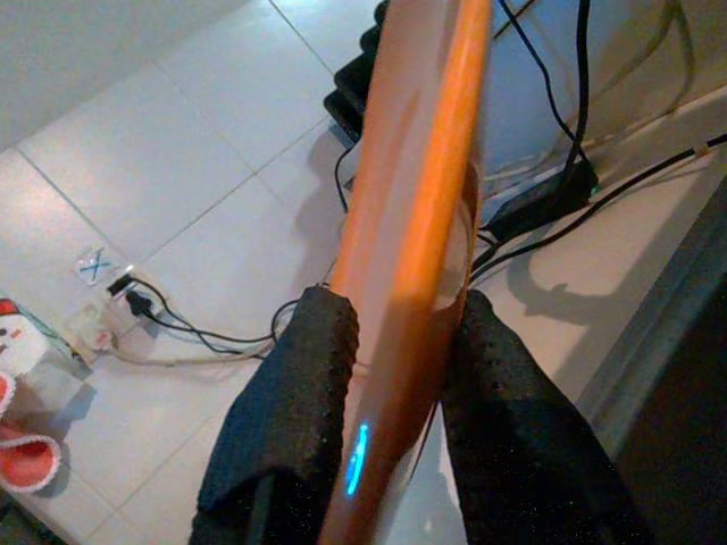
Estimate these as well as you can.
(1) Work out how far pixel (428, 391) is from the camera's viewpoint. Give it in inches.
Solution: It's about 3.0 inches away.
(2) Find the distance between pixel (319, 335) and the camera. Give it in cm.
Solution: It's roughly 7.6 centimeters from the lens.
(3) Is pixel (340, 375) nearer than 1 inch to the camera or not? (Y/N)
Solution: N.
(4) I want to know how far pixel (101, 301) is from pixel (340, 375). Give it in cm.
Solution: Roughly 82.1 centimeters in a straight line.
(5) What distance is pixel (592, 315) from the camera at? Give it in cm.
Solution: Estimated at 33.5 centimeters.
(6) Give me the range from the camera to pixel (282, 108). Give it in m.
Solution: Roughly 0.910 meters from the viewpoint.
